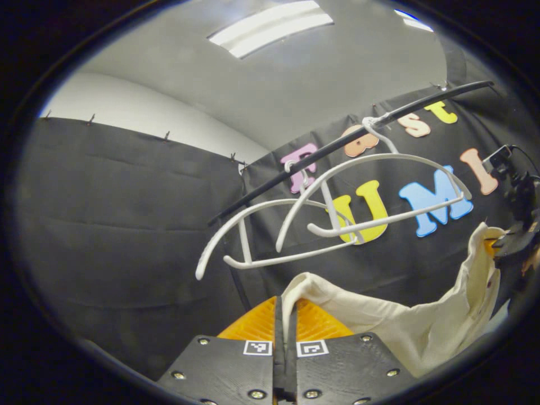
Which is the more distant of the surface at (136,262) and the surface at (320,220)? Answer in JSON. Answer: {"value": "surface at (320,220)"}
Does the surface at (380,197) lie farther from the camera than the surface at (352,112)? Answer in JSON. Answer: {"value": false}
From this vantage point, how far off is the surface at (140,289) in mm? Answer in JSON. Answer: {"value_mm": 527}
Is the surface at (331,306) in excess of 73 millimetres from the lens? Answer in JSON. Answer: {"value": true}
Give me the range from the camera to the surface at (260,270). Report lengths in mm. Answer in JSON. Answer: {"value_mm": 985}
